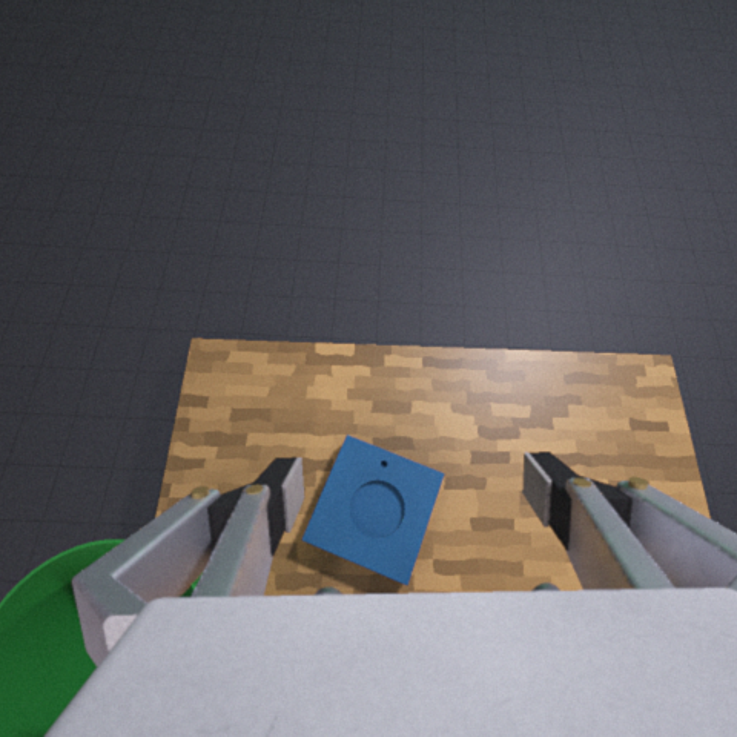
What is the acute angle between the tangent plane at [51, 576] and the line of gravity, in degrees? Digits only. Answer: 5
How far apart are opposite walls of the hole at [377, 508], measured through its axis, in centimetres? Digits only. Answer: 3.7
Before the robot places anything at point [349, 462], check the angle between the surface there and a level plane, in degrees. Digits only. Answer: 0
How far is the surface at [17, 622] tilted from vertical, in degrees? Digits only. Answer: 6
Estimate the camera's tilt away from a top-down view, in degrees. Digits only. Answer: 20
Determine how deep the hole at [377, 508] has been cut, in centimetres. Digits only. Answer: 0.4
